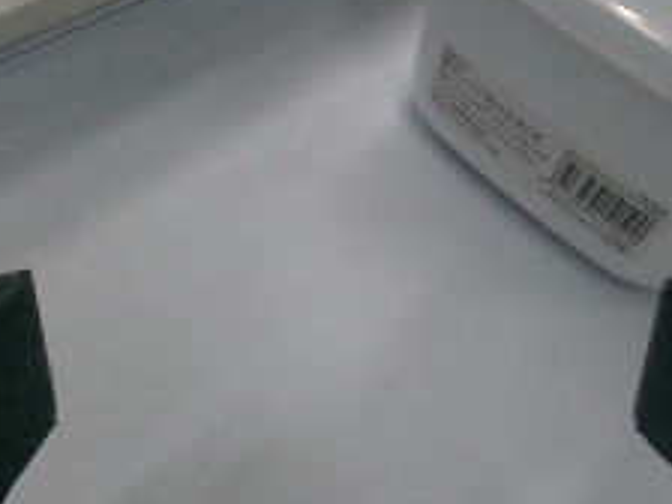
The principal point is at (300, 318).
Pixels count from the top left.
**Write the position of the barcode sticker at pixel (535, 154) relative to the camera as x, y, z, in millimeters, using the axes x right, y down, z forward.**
(60, -42, 165)

